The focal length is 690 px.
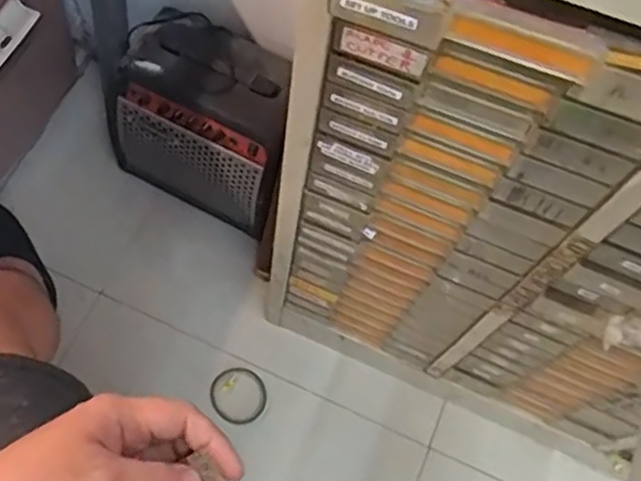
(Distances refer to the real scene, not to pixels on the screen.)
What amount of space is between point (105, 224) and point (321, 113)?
74.4 centimetres

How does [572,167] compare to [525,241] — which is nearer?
[572,167]

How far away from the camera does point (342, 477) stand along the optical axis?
1.08 meters

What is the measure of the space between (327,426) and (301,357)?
11.8cm

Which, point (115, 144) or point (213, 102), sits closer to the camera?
point (213, 102)

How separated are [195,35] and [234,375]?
21.69 inches

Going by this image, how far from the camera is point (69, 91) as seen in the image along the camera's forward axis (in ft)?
4.42

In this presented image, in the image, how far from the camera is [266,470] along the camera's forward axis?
42.39 inches

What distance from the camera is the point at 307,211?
765 millimetres

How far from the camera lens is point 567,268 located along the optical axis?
645 mm

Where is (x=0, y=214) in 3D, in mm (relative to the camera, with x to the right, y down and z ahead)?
(-553, -45, 1149)

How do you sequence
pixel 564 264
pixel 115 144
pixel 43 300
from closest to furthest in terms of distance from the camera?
pixel 564 264 → pixel 43 300 → pixel 115 144

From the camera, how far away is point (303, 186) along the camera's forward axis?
71.3 centimetres

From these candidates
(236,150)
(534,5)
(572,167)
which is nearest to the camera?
(534,5)

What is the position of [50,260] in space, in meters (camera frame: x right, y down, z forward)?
(-0.474, 0.035, 1.176)

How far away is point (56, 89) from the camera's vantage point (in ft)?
4.15

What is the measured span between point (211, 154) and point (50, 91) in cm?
38.8

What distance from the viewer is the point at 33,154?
50.26 inches

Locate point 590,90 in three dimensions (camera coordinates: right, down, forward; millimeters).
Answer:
(153, -86, 414)

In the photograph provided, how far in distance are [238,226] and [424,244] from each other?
1.764 feet

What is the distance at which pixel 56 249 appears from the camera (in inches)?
46.70

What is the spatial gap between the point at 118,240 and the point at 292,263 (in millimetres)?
439

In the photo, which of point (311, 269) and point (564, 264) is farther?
point (311, 269)
